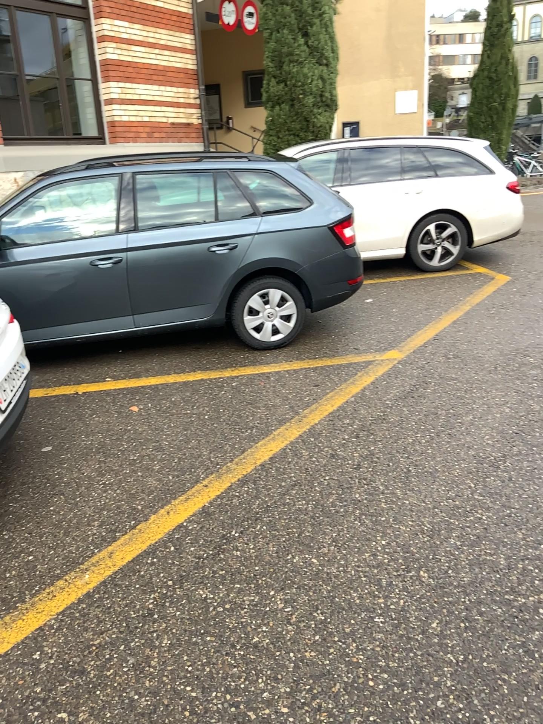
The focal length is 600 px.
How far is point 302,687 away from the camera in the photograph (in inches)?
71.7

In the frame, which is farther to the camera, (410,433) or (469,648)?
(410,433)

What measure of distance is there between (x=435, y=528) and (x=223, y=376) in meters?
2.05

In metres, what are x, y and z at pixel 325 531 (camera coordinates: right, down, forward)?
(0.23, 0.75, 2.54)

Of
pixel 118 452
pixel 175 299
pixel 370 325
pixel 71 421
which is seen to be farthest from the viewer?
pixel 370 325

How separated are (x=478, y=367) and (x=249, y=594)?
256 cm

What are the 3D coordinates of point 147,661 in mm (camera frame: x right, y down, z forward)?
(-395, 987, 1930)

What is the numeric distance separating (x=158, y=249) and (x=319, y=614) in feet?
9.70

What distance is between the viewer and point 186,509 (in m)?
2.68

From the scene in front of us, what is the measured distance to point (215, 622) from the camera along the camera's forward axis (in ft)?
6.81

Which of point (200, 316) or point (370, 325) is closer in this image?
point (200, 316)

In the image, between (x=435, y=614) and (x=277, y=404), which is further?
(x=277, y=404)

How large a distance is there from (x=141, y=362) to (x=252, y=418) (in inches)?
52.3

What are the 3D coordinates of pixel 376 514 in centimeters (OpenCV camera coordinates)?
(46, 70, 263)

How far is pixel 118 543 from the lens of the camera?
2512 millimetres

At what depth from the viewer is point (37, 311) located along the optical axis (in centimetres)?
426

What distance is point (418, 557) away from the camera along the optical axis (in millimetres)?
2355

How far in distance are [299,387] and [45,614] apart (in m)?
2.21

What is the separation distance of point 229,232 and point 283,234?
15.8 inches

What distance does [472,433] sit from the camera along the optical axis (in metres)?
3.31

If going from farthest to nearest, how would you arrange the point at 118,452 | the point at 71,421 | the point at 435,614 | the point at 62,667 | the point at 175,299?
the point at 175,299, the point at 71,421, the point at 118,452, the point at 435,614, the point at 62,667

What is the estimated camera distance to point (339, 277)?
481 cm

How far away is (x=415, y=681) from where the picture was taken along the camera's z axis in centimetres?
182
